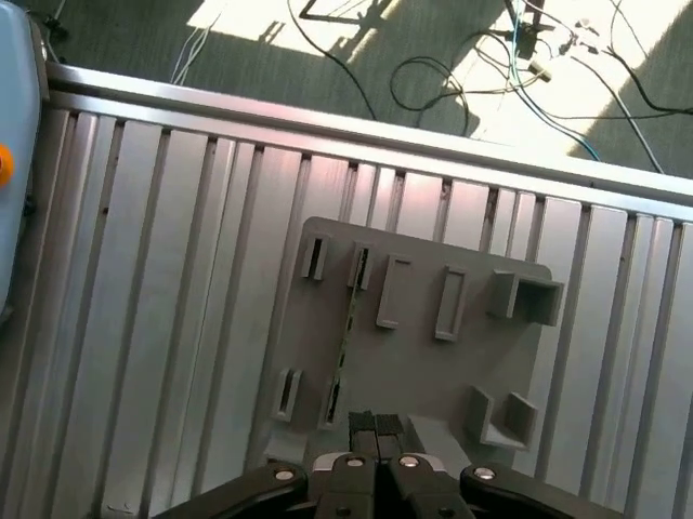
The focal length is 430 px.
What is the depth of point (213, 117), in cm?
36.2
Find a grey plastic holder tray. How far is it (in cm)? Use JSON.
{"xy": [448, 319], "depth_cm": 33.9}
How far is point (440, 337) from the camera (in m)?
0.34
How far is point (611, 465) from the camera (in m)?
0.35
